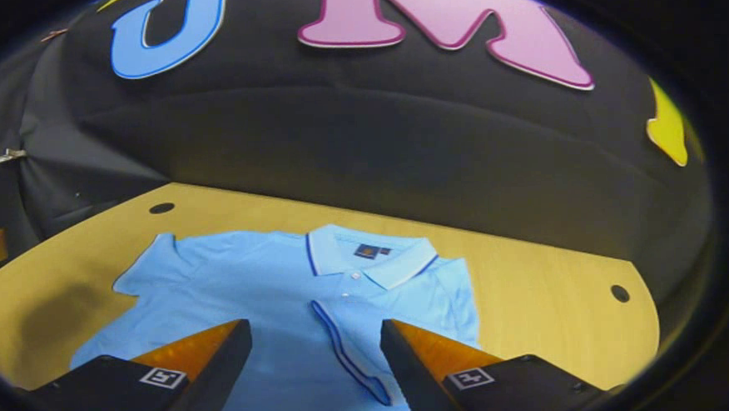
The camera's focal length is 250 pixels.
Taking depth into account, pixel 426,228 and pixel 463,344 are 33.4 cm apart.
In this image, the depth of pixel 116,185 is roughly 40.2 cm.
The camera is separated from pixel 463,344 by 10.3 cm.
Pixel 435,121 is at a depth of 30.8 cm.
Pixel 426,228 sits 43.1 cm from the camera.
The distance from the camera to pixel 450,146 is 32.9 cm.
Along the camera's viewing axis, pixel 353,226 is 41.8 cm out.
